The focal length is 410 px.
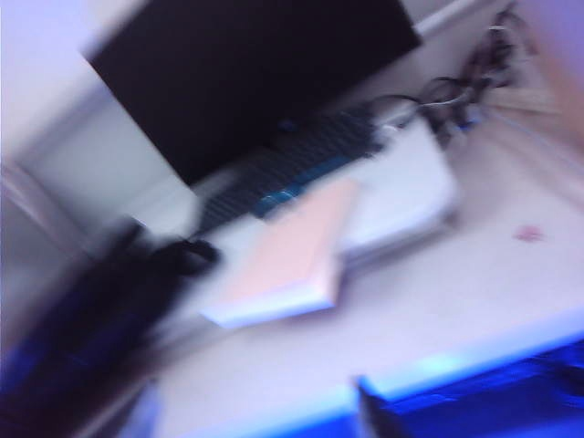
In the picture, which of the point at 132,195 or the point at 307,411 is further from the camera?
the point at 132,195

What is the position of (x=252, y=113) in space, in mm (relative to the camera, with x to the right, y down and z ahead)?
(-86, -199, 792)

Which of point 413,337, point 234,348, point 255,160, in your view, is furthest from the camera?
point 255,160

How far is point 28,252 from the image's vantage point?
3.188ft

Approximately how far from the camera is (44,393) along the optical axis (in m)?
0.574

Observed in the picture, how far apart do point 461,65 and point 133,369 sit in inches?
29.03

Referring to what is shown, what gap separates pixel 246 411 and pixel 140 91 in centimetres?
65.0

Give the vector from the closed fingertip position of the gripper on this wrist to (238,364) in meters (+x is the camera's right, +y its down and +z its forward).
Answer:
(-0.062, 0.141, 0.408)

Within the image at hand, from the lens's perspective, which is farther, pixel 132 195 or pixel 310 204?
pixel 132 195

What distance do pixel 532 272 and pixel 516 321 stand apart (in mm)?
55

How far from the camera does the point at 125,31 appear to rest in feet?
2.517

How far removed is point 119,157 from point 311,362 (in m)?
0.771

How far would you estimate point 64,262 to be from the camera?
103.5 centimetres

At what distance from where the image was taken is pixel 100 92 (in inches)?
36.05

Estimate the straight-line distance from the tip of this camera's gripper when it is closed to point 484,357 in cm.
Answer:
28.5

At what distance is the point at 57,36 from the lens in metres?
0.867

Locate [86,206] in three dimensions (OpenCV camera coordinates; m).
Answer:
(-0.550, -0.029, 1.088)

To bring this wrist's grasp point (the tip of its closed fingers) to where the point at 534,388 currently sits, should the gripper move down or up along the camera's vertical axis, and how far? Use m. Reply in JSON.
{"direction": "down", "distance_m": 0.083}

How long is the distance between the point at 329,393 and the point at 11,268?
85.3 cm

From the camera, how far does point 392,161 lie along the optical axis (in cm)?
58.8

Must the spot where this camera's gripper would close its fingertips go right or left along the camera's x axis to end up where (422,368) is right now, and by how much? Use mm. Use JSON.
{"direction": "right", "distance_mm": 114}

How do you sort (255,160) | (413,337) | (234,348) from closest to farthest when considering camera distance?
(413,337) < (234,348) < (255,160)

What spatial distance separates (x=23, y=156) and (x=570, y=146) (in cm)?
112.8

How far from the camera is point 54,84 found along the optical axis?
0.918 meters

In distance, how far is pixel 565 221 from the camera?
1.280 feet

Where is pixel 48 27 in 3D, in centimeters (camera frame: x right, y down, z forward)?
(-51.6, -39.4, 86.2)

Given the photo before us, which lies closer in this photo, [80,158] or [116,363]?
[116,363]
